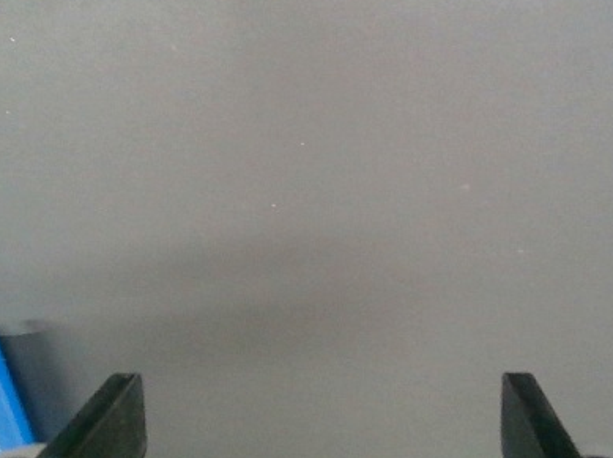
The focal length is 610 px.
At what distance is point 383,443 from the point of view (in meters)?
0.679

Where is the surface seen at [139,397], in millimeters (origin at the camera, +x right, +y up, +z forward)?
(-42, -42, 160)

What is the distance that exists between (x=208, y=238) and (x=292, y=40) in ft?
0.701

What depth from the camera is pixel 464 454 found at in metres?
0.675

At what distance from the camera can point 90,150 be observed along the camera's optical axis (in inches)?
23.94

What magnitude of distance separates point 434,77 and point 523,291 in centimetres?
23.7

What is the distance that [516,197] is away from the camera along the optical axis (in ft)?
1.918

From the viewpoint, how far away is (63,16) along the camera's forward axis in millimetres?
571

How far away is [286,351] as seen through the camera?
2.151 ft

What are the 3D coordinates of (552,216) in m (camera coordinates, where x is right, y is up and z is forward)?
(0.243, 0.012, 0.587)

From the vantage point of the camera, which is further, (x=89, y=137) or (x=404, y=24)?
(x=89, y=137)

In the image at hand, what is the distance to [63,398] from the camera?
2.282 ft

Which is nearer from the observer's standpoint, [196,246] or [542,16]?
[542,16]

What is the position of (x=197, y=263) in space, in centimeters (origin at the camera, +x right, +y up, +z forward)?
(-10.9, -3.4, 63.4)

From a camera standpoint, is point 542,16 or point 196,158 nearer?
point 542,16

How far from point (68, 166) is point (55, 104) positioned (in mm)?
61

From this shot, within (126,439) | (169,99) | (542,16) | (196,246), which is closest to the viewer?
(126,439)

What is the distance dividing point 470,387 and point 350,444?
0.477 feet

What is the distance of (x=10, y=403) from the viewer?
66.3 centimetres

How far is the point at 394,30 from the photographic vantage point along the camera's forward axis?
548 mm

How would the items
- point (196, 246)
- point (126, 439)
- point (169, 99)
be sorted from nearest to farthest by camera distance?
point (126, 439)
point (169, 99)
point (196, 246)

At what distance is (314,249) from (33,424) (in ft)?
1.227

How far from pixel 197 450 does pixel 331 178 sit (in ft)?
1.126
